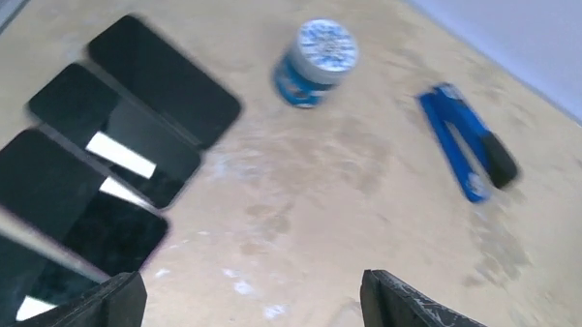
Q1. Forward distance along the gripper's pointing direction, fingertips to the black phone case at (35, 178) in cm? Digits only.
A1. 16.0

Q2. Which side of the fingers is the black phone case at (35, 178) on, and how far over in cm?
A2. 18.5 left

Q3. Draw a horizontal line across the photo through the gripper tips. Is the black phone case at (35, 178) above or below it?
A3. above

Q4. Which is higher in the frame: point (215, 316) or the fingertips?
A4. the fingertips

